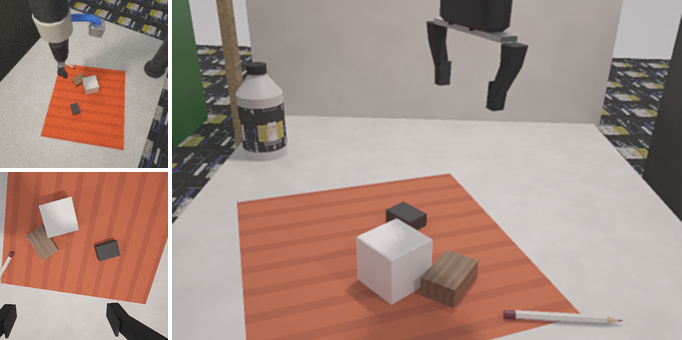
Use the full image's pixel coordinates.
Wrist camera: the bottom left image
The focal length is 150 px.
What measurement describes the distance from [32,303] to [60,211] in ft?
0.732

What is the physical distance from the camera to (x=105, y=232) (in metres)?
0.320

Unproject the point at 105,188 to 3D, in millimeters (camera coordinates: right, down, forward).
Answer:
(40, -129, 299)

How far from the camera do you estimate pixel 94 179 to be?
0.959ft

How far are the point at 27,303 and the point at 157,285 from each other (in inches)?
11.78

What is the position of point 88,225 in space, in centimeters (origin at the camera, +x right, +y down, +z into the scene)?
(0.8, -6.1, 31.2)

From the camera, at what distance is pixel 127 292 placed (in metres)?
0.362

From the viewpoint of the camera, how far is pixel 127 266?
1.136ft

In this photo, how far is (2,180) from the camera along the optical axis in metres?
0.267

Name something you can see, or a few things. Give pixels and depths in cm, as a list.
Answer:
- cube [59,217]: 24.6 cm
- pencil [2,271]: 30.1 cm
- block [42,243]: 28.4 cm

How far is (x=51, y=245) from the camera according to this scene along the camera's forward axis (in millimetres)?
288

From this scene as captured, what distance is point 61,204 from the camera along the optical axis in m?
0.242

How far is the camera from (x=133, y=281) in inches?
14.07
